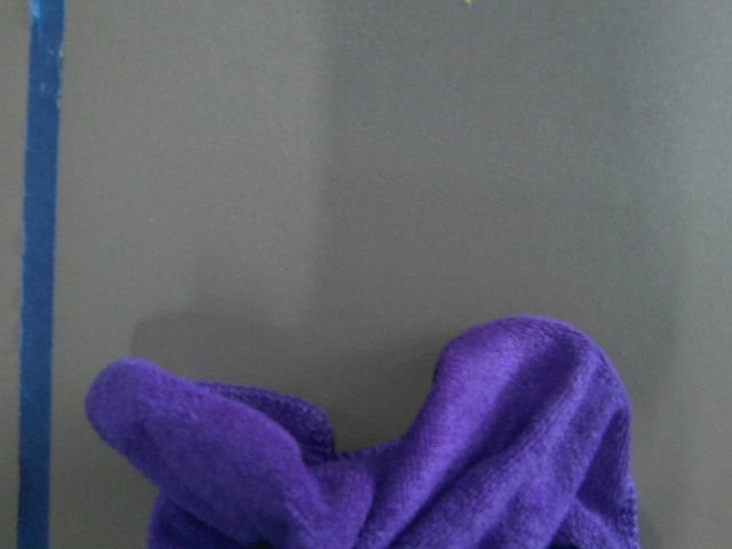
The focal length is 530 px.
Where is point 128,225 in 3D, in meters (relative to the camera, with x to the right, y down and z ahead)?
(-0.074, -0.014, 0.163)

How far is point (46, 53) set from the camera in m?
0.158

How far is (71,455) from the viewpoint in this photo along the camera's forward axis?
170mm

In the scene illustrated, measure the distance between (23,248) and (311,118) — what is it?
3.85 inches

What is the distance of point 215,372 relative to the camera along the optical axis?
0.552 ft

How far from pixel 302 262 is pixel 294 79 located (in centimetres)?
5.6

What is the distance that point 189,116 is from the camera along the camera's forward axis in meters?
0.160

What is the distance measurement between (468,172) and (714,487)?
13.4 centimetres

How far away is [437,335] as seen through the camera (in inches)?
6.65

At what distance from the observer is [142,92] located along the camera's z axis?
0.159m

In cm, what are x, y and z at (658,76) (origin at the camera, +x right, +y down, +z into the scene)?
(9.0, -6.1, 16.3)

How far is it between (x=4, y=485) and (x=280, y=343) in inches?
3.99

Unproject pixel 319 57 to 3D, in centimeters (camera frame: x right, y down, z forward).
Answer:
(-1.4, -6.5, 16.0)

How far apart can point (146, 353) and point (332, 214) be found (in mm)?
73

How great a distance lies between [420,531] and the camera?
13.0 cm

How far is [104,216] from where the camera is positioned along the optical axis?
0.534 ft

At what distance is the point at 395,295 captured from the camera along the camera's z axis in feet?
0.549

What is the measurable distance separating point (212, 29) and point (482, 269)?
11.0 cm
